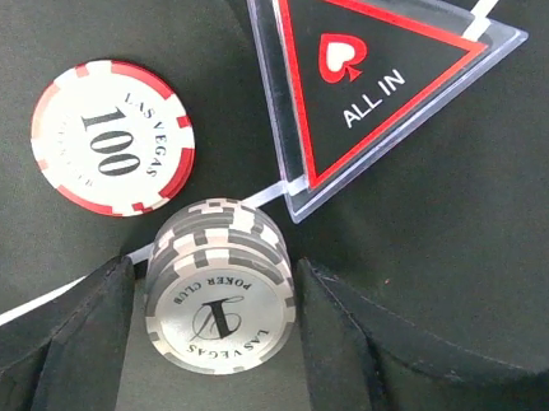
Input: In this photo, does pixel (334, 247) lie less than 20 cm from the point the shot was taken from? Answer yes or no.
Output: yes
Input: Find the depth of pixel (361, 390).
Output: 8.7 cm
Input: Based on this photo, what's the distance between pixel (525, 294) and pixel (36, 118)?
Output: 15.8 cm
